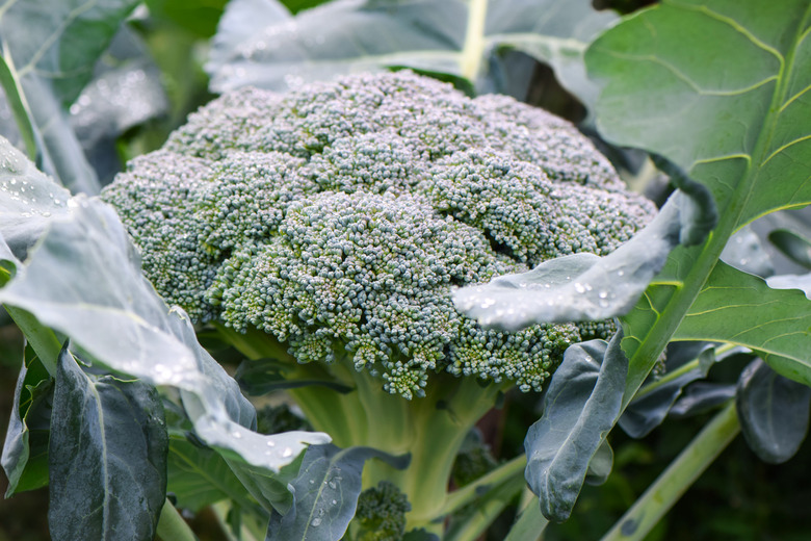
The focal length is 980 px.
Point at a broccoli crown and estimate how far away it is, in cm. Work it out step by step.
Location: (372, 222)
Edge pixels: (106, 197), (634, 230)
Apparent size = sqrt((634 - 106)^2 + (230 - 197)^2) = 529 px
Physical size: about 16.2 cm
Depth = focal length * physical size / apparent size = 980 * 16.2 / 529 = 30.0 cm
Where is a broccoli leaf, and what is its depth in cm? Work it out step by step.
Location: (580, 280)
Edge pixels: (468, 315), (705, 230)
Apparent size = sqrt((705 - 468)^2 + (315 - 230)^2) = 252 px
Physical size: about 6.0 cm
Depth = focal length * physical size / apparent size = 980 * 6.0 / 252 = 23.3 cm
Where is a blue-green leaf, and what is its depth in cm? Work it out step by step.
Location: (574, 423)
Edge pixels: (543, 513), (620, 332)
Apparent size = sqrt((620 - 543)^2 + (513 - 332)^2) = 197 px
Physical size: about 5.3 cm
Depth = focal length * physical size / apparent size = 980 * 5.3 / 197 = 26.4 cm
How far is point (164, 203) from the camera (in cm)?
31.0
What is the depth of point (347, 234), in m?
0.278
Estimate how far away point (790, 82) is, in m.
0.231
